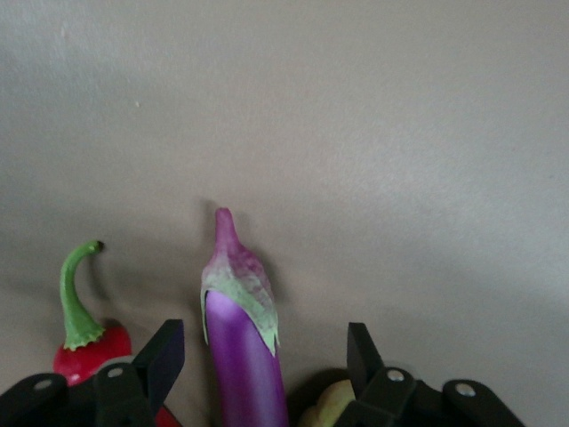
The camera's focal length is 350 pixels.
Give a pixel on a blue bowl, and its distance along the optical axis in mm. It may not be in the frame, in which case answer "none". none
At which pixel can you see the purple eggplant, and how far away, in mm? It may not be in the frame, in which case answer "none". 242,342, 161 millimeters
